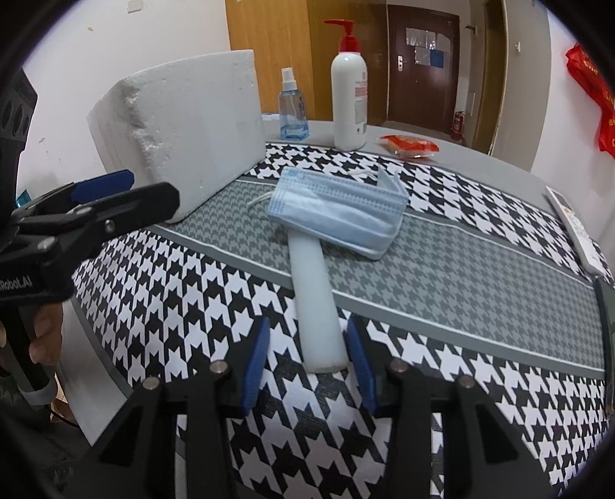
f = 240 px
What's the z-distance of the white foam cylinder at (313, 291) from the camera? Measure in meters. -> I'd say 0.14 meters.
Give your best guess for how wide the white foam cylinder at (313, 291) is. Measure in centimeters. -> Roughly 2 centimeters.
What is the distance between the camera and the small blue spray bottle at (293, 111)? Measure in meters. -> Roughly 0.32 meters.
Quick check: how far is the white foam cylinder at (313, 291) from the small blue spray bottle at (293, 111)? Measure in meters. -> About 0.32 meters.
